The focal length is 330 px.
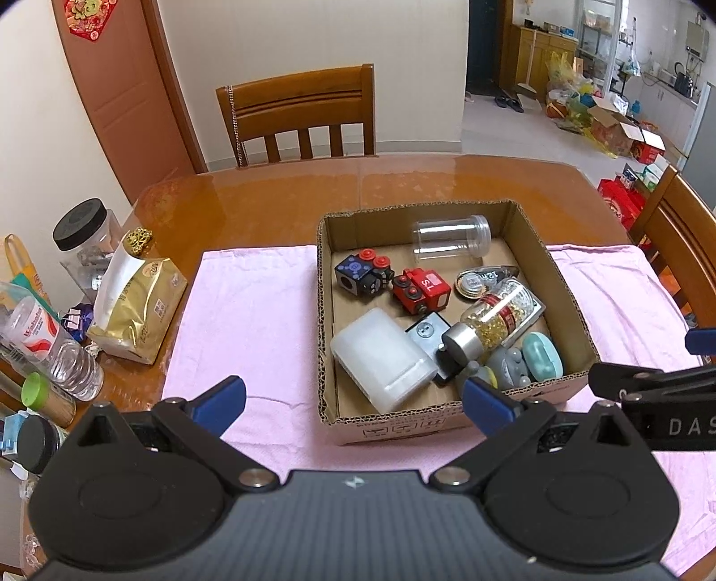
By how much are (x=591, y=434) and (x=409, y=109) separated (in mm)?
2187

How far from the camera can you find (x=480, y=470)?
6.1 centimetres

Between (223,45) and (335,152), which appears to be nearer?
(335,152)

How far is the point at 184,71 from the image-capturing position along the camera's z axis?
1.51 m

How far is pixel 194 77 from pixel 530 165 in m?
2.01

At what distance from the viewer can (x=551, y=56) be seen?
7.733ft

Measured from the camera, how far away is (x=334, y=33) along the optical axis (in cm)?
142.4

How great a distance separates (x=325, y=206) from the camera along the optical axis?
51.0 cm

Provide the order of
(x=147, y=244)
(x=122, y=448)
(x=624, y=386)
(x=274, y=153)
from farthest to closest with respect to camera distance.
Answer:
(x=274, y=153) → (x=147, y=244) → (x=624, y=386) → (x=122, y=448)

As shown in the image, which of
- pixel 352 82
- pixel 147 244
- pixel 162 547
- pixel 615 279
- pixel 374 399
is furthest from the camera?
pixel 352 82

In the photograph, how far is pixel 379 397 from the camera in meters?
0.27

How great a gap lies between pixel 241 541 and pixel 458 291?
1.200 feet

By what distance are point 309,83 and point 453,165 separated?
0.41 meters

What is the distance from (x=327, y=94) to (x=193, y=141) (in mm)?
1626

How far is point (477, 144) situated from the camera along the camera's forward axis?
2124mm

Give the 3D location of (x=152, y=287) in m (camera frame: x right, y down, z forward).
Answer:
(-0.249, -0.016, 0.360)

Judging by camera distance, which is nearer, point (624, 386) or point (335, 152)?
point (624, 386)

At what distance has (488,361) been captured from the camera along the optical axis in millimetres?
285

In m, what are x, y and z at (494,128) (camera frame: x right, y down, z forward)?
(1.169, -1.430, 2.322)

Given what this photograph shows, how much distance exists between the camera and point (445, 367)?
30.5 cm

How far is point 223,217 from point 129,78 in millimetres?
1553

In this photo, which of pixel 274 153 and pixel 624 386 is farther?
pixel 274 153

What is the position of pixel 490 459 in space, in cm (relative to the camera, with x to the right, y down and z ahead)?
(3.1, 3.6, 6.4)
